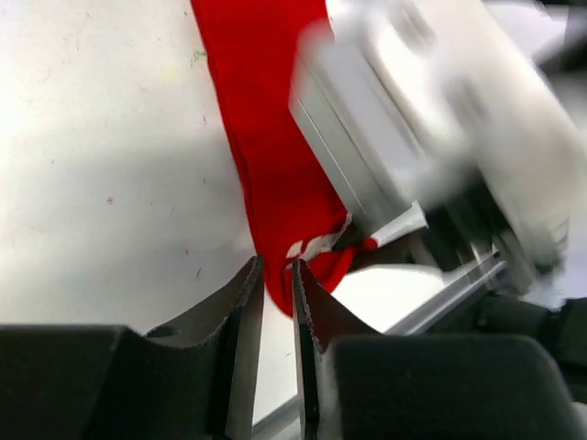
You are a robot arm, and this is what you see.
1. Estimate how far from the lens the surface at [572, 364] is. Give it in centimetres. Digits only.
29.8
2. For the surface at [254, 160] and the surface at [72, 178], which is farther from the camera?
surface at [254, 160]
3. What is the distance between the camera and the surface at [323, 25], in centimetres? Digits only.
20.7
4. Not the pixel distance, the real one: how far is the surface at [30, 94] from the surface at [314, 240], in centimetres? Digits only.
15.2
